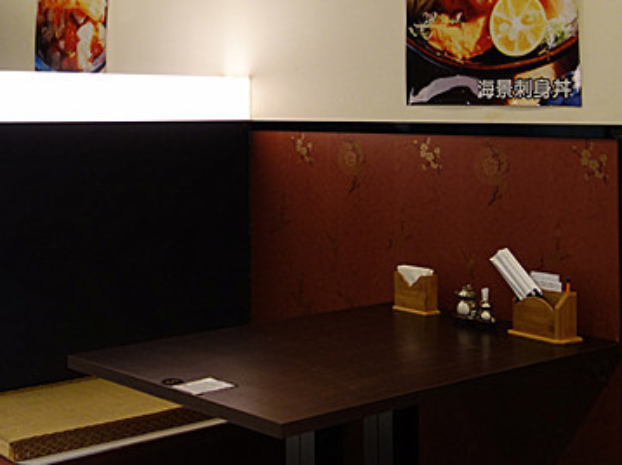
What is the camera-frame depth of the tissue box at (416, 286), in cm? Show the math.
Opposite edges: (416, 265), (416, 314)
Actual size across the view ≈ 14.4 cm
Size in the image = 314 − 265 = 49 px
Focal length ≈ 1080 px
Distance from the camera = focal length × actual size / size in the image = 1080 × 14.4 / 49 = 317.4 cm
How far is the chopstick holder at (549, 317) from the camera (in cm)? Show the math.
Opposite edges: (512, 318), (578, 318)
Actual size across the view ≈ 17.5 cm
Size in the image = 578 − 512 = 66 px
Distance from the camera = focal length × actual size / size in the image = 1080 × 17.5 / 66 = 286.4 cm
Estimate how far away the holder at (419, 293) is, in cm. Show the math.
Opposite edges: (415, 265), (415, 313)
Actual size across the view ≈ 14.4 cm
Size in the image = 313 − 265 = 48 px
Distance from the camera = focal length × actual size / size in the image = 1080 × 14.4 / 48 = 324.0 cm
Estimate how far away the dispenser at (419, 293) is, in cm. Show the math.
Opposite edges: (416, 265), (416, 314)
Actual size across the view ≈ 14.4 cm
Size in the image = 314 − 265 = 49 px
Distance from the camera = focal length × actual size / size in the image = 1080 × 14.4 / 49 = 317.4 cm
